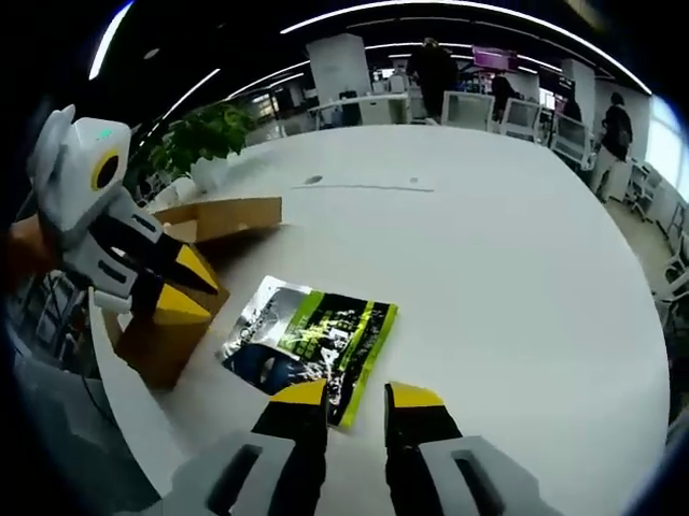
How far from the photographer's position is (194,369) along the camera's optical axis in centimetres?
19.5

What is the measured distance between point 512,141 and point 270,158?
0.885 metres

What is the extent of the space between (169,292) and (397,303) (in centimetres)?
19.6

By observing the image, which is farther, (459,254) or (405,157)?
(405,157)

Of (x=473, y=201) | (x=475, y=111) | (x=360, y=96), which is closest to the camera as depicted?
(x=473, y=201)

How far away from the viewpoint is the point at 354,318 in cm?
20.8

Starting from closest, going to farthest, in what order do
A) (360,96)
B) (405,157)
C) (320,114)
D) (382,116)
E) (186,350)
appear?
1. (186,350)
2. (405,157)
3. (382,116)
4. (320,114)
5. (360,96)

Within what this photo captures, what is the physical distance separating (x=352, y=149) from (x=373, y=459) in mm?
667

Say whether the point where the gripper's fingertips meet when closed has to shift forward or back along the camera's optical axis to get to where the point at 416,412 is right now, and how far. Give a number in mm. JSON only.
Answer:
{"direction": "back", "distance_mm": 55}

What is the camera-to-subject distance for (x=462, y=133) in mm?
616

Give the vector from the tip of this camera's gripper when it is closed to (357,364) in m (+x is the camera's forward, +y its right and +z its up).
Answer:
(0.047, -0.009, -0.017)

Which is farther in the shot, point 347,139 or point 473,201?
point 347,139

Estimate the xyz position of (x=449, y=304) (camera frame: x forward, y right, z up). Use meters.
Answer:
(0.203, 0.090, -0.028)

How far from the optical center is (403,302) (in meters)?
0.215

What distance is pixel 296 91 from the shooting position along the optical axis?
13.893 ft

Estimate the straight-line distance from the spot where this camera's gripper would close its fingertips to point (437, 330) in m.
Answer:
0.087

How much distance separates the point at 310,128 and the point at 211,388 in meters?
5.086

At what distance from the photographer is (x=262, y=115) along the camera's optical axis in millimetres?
4538

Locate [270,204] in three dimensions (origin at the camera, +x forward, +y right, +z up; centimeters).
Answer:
(29.9, -12.0, 10.2)

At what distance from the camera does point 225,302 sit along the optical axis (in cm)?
25.6

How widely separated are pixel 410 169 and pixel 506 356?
39.3 centimetres

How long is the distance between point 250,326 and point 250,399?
80 mm

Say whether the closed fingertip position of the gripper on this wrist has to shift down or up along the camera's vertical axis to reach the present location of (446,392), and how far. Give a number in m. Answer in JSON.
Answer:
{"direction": "down", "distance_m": 0.036}

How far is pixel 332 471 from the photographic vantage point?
0.122m

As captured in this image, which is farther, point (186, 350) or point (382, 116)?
point (382, 116)

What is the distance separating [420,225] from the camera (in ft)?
0.954

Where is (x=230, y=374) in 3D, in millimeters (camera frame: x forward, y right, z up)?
(188, -124, -99)
